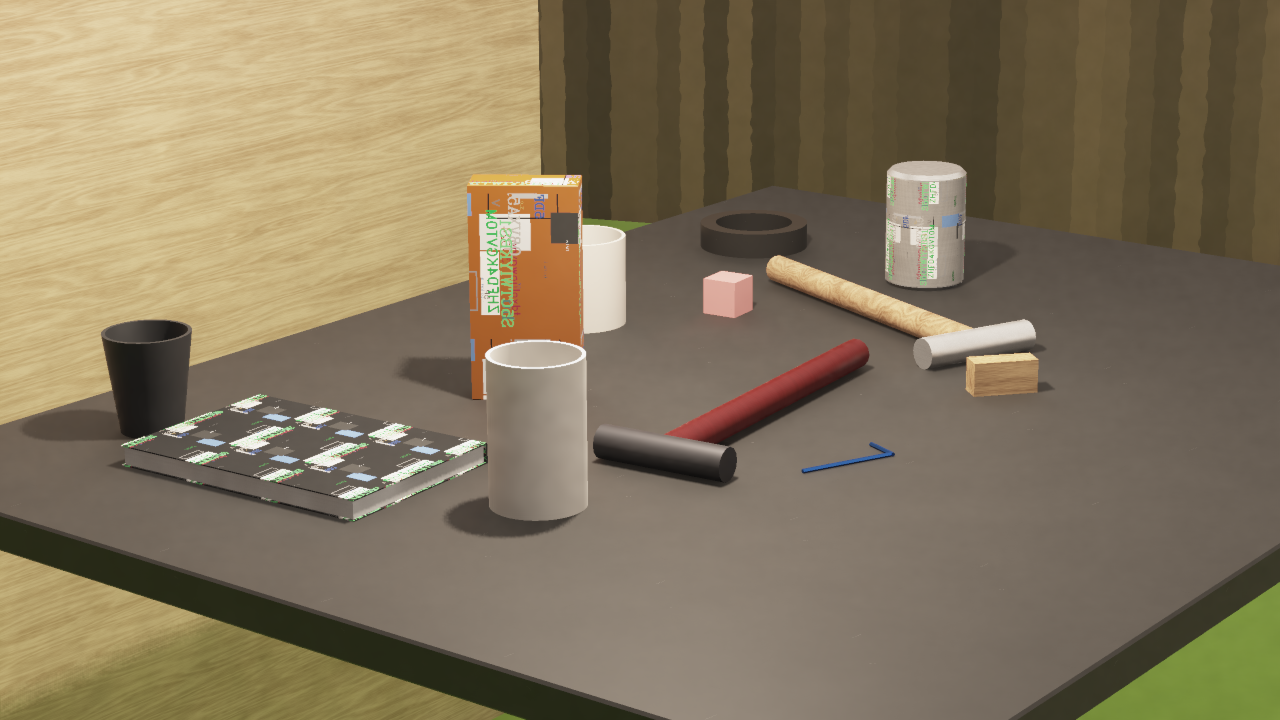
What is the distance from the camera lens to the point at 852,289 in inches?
94.81

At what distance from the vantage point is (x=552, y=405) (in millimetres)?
1872

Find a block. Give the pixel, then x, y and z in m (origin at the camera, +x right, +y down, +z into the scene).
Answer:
(1002,374), at (0.295, 0.012, 2.171)

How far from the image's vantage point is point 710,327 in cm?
237.7

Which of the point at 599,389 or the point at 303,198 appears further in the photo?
the point at 303,198

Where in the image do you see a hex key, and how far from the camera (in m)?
(853, 461), 2.009 m

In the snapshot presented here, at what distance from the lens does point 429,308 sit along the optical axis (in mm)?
2444

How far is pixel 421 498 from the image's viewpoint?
194.1cm

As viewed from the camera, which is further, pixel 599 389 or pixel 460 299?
pixel 460 299

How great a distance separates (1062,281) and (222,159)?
2.828 feet

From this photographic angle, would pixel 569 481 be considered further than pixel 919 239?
No

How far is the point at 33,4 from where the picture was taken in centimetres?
250.3

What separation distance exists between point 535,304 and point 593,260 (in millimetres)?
207

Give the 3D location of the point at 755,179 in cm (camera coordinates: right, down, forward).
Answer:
(24.3, -38.0, 562.0)

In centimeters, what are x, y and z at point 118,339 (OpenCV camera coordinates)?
(-41.0, -1.6, 209.8)

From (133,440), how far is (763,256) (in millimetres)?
795

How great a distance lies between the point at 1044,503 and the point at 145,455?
66.8 cm

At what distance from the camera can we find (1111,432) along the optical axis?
6.823 ft

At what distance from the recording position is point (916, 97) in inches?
214.83
